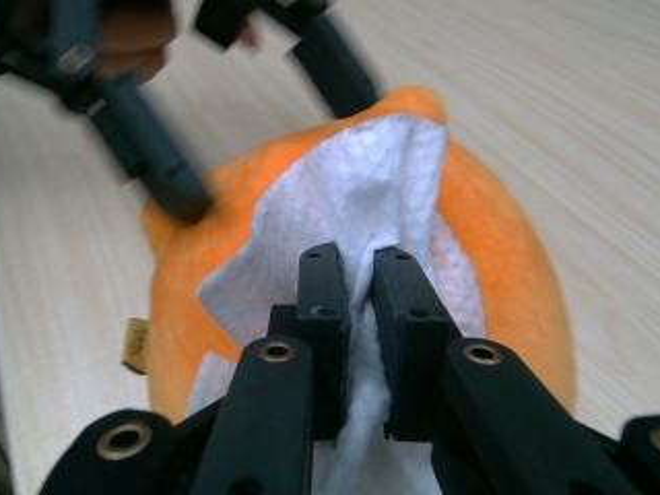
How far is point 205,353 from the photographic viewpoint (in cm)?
11.2

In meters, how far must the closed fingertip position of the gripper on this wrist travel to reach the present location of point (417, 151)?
0.042

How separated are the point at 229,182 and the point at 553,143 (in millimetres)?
242

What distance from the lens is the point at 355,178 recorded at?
11.1cm

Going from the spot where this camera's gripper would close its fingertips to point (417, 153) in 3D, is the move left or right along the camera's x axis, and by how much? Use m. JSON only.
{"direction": "right", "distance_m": 0.021}

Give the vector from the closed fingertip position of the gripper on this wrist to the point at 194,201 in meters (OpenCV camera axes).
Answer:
(-0.039, -0.019, 0.005)

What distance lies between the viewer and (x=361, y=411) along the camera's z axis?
3.22 inches

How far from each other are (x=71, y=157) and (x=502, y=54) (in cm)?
33.0

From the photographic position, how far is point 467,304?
0.370 ft

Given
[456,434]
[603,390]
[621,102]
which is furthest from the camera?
[621,102]

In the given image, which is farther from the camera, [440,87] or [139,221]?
[440,87]

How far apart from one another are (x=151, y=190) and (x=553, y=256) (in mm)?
199

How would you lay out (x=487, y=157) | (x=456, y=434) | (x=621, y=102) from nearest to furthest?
(x=456, y=434) → (x=487, y=157) → (x=621, y=102)

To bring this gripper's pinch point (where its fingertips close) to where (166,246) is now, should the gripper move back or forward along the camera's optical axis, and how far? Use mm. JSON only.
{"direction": "forward", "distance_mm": 20}

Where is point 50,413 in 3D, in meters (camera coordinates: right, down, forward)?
(-0.113, 0.067, 0.174)

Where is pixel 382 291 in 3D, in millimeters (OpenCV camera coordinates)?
(10, 9, 90)

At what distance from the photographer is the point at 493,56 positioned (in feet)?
1.196

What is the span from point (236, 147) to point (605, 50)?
31.3 cm

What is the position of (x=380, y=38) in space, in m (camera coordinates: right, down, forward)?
(0.042, -0.177, 0.380)

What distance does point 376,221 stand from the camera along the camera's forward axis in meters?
0.112

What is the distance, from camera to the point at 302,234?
0.112 metres

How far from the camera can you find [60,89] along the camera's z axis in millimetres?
111

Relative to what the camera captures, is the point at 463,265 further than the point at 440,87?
No

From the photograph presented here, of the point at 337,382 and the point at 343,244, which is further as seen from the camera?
the point at 343,244

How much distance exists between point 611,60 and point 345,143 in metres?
0.351

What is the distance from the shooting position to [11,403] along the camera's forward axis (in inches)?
6.92
